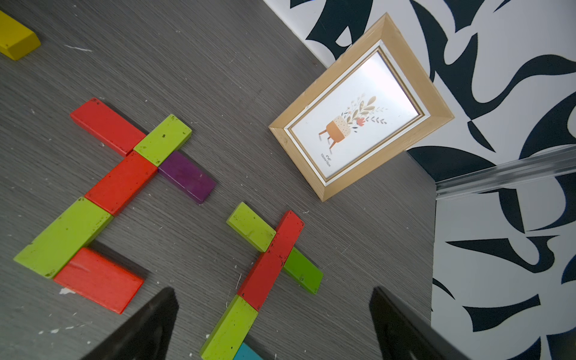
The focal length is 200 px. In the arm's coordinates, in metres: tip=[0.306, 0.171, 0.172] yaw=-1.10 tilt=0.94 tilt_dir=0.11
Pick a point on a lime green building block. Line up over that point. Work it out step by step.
Lime green building block: at (220, 346)
Going straight down, the gripper lands at: (217, 281)
Error right in the picture ≈ 0.009 m
Error up in the picture ≈ -0.055 m
Picture right, in the arm's axes = (cos(yaw), sin(yaw)) = (cos(-1.10), sin(-1.10)) = (0.454, -0.891)
Picture up, in the arm's axes = (-sin(yaw), cos(yaw)) = (0.891, 0.454)
Move = error right · picture right + error up · picture up = 0.009 · (0.454, -0.891) + (-0.055) · (0.891, 0.454) = (-0.045, -0.033) m
New position = tip + move = (0.306, 0.171) + (-0.045, -0.033) = (0.261, 0.138) m
Length of the move = √((-0.045)² + (-0.033)²) = 0.056 m
Lined up to begin with (within 0.02 m)? 0.056 ≥ 0.02, so no
